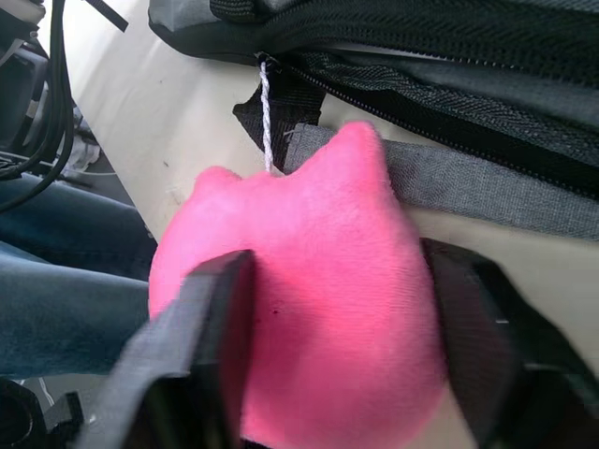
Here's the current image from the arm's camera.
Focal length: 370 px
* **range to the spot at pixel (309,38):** 5.0 inches
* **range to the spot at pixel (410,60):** 4.4 inches
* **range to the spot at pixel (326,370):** 3.3 inches
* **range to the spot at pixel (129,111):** 11.1 inches
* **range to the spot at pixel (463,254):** 3.3 inches
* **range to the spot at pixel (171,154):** 9.2 inches
